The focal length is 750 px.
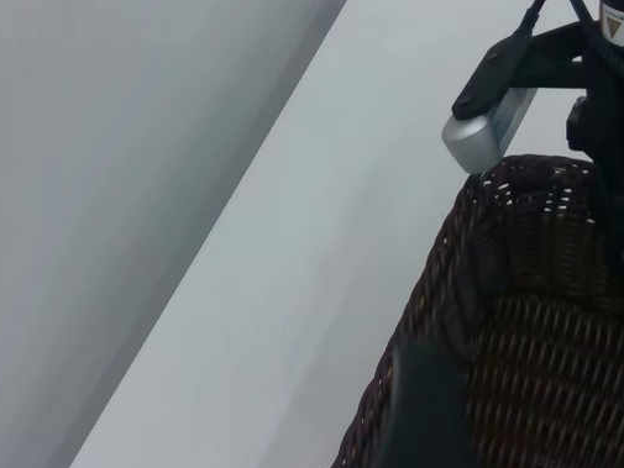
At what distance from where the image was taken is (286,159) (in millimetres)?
701

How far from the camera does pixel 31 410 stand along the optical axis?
0.707 m

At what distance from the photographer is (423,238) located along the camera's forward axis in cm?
60.5

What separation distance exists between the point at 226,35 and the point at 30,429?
1.404 feet

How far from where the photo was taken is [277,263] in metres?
0.650

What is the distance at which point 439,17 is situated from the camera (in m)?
0.703

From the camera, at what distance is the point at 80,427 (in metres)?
0.771

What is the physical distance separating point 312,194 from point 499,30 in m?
0.220

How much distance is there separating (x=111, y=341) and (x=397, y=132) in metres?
0.354

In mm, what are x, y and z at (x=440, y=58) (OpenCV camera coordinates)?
(115, -158, 681)

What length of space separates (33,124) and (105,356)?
0.254 metres

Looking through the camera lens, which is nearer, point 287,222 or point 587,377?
point 587,377

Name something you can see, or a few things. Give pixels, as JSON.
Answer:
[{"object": "black basket", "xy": [546, 329]}]

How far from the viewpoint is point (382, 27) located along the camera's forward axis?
0.726 m

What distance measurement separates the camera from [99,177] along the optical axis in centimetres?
70.0

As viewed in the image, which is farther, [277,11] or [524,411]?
[277,11]

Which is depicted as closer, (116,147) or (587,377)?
(587,377)

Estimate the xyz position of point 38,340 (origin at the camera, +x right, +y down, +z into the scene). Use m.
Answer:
(-0.249, 0.097, 0.695)
